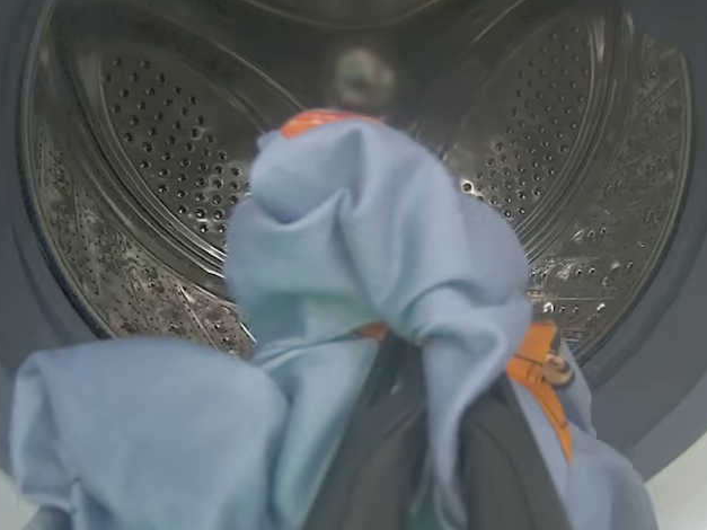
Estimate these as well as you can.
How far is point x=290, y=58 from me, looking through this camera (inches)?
17.6 inches
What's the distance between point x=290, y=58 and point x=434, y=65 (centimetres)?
11.7 centimetres
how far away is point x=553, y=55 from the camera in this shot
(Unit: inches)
18.0 inches
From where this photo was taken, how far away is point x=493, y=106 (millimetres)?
475 millimetres
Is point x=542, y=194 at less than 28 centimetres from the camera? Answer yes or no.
no
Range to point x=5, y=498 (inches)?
8.9 inches
